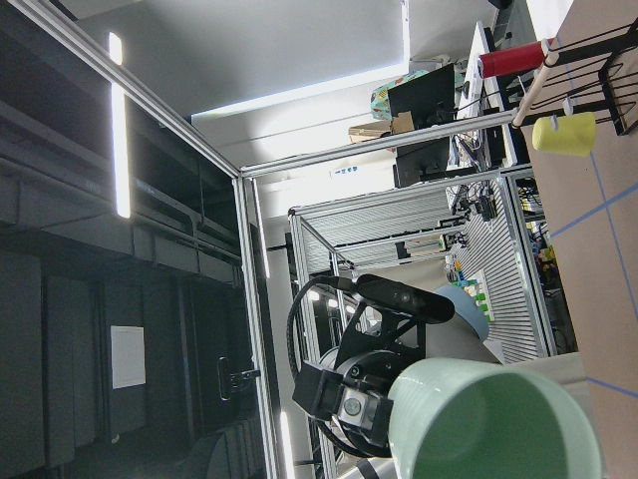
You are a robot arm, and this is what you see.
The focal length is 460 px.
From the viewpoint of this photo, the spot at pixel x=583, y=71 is 936 mm away.
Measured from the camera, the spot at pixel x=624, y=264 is 922 mm away.
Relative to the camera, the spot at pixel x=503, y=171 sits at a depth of 1967 mm.
